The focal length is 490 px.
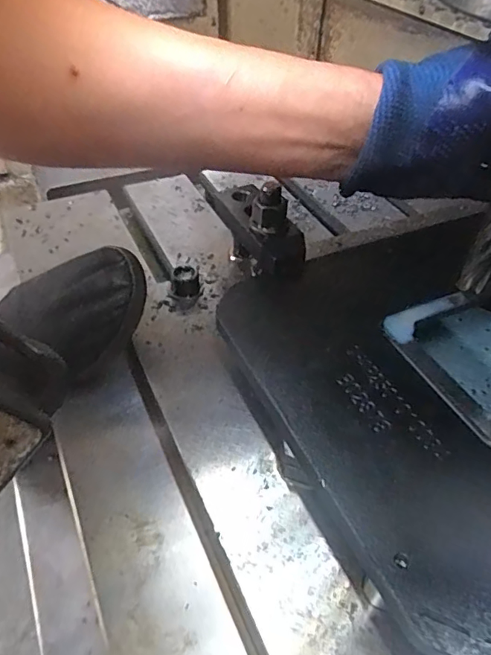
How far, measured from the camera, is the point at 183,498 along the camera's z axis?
31.9 cm

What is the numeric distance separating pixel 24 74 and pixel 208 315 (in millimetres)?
214

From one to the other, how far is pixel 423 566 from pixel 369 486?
0.142 ft

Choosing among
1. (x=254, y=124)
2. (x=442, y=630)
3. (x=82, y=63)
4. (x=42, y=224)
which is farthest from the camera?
(x=42, y=224)

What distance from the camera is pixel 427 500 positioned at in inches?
9.86

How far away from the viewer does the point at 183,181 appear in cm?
60.2

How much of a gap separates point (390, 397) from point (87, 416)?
21.3 centimetres

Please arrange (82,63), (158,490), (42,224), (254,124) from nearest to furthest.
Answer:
(82,63), (254,124), (158,490), (42,224)

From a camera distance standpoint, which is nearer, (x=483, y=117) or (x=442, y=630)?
(x=442, y=630)

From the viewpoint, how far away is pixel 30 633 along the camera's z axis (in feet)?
1.764

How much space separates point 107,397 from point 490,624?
27.2 cm

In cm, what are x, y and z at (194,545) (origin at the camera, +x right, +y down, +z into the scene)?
(-3.1, 13.1, 29.7)

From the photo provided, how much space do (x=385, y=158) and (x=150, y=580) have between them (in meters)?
0.270

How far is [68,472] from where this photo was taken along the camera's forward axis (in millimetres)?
328

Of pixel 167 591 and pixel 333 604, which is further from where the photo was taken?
pixel 167 591

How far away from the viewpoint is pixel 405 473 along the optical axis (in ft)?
0.857

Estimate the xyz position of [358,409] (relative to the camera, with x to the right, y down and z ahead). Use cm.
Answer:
(6.6, 4.8, 28.9)

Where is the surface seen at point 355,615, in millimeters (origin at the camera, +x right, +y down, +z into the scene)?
(55, 144, 246)

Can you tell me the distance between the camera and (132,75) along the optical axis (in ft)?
0.778

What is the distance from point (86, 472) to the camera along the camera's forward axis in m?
0.329

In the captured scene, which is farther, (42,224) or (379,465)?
(42,224)

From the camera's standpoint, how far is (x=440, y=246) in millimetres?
393

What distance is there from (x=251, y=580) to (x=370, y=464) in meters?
0.087
